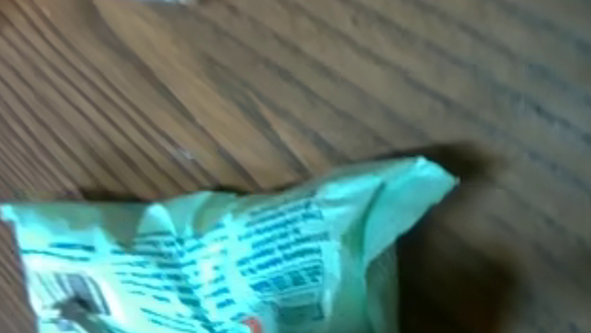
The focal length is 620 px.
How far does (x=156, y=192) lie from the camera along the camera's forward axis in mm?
163

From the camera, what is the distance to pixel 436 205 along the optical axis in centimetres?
12.0

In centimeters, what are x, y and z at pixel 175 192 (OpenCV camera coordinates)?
(-2.9, 0.6, 15.9)

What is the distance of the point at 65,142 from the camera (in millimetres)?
179

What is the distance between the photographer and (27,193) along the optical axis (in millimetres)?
192

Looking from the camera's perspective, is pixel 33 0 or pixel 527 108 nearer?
pixel 527 108

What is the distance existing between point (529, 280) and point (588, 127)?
0.031m

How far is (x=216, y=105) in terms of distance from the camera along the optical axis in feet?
0.485

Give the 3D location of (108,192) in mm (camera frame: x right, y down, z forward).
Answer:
(-48, 7, 172)

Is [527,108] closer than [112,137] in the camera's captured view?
Yes

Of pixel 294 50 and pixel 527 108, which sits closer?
pixel 527 108

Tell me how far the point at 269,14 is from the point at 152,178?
5.4 cm

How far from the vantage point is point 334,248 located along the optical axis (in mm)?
105

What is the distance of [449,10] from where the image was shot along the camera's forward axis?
0.114m

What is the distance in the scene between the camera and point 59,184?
183 millimetres

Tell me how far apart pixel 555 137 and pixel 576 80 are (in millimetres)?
11

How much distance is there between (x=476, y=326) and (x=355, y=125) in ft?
0.157

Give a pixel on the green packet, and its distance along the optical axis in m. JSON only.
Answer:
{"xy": [235, 324], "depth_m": 0.120}
